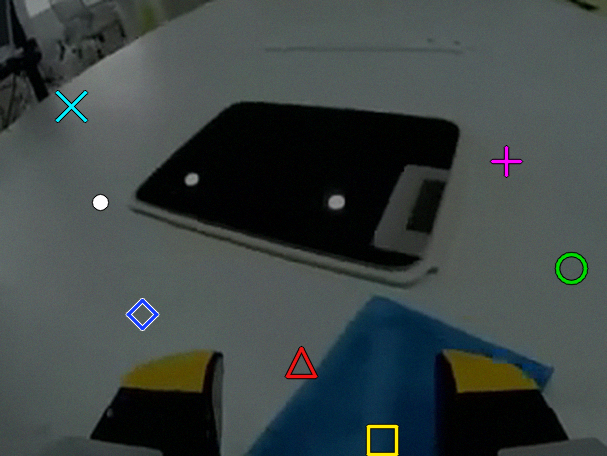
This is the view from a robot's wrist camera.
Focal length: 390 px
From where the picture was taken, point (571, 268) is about 7 inches away.
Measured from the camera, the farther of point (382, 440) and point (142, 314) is point (142, 314).
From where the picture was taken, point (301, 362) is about 7 inches away.
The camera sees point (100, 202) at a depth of 12 inches.
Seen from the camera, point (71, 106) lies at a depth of 21 inches.
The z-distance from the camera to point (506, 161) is 10 inches.
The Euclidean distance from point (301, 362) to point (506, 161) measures 8 inches.
